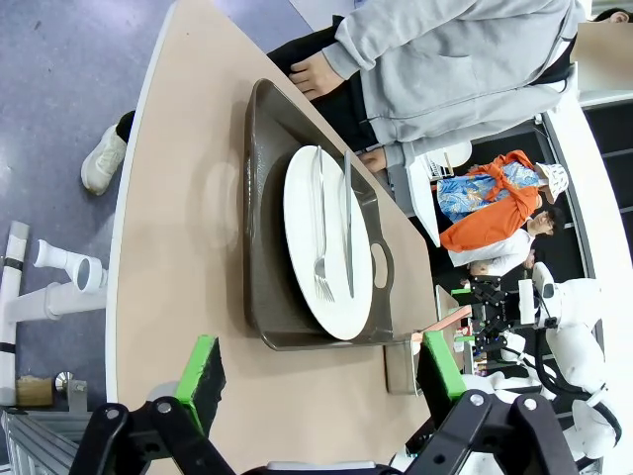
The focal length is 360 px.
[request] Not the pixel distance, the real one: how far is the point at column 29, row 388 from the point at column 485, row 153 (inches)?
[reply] About 207 inches.
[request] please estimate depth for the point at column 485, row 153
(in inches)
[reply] About 179 inches.
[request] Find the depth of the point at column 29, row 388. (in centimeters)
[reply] About 70 centimeters.
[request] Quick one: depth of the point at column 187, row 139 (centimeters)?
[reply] About 29 centimeters.
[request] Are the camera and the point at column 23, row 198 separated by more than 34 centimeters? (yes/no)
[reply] Yes.
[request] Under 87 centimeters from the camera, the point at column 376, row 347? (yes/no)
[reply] Yes.
